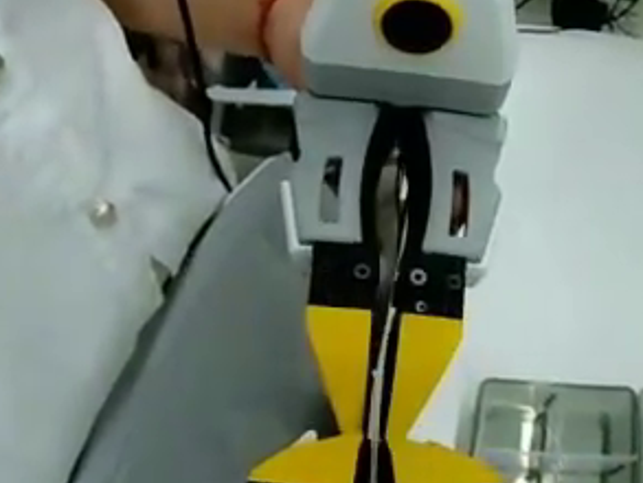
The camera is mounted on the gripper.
- the spot at pixel (x=104, y=457) distance from lens: 0.209 m.
- lens-to-spot at pixel (x=290, y=99) distance: 0.923 m.
- the spot at pixel (x=624, y=470) depth value: 0.239 m.
